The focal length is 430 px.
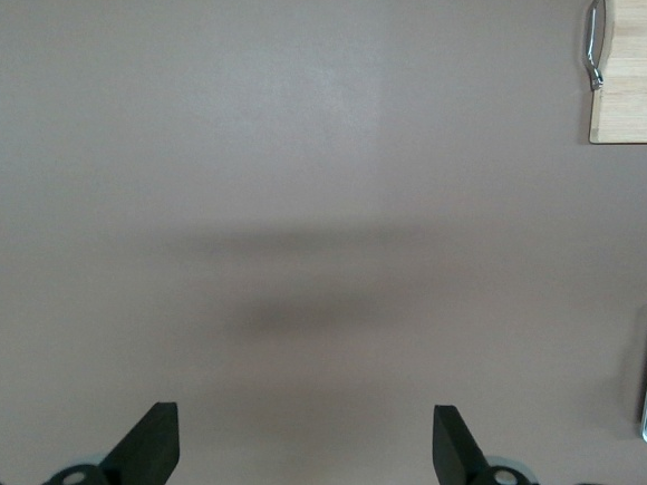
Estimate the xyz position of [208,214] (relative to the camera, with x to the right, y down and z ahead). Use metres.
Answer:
(-0.133, -0.032, 0.503)

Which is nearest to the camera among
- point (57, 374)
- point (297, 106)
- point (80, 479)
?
point (80, 479)

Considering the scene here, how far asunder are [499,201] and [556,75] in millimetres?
155

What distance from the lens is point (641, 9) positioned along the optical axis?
1.555 feet

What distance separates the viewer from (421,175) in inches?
19.84

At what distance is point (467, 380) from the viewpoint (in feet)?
1.831

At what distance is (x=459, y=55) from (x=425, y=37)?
0.140ft

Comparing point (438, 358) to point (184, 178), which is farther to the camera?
point (438, 358)

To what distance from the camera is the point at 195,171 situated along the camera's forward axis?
1.618 ft

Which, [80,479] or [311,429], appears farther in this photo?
[311,429]

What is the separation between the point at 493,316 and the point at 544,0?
369mm

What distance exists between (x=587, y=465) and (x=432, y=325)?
322mm

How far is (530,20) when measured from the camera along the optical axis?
47.6 centimetres

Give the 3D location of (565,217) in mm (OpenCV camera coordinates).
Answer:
(297, -30, 521)

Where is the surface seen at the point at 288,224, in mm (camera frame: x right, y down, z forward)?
(-41, -21, 509)

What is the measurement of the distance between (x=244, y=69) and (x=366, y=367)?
38.2 cm

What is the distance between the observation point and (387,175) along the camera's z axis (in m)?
0.502

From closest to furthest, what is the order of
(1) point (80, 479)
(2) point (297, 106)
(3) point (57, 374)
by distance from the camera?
(1) point (80, 479) → (2) point (297, 106) → (3) point (57, 374)

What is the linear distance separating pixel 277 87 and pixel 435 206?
227mm

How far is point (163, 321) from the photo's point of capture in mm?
526

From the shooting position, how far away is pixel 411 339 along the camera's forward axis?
543 millimetres

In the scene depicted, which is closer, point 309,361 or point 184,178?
point 184,178

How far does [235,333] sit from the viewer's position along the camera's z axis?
1.746 feet
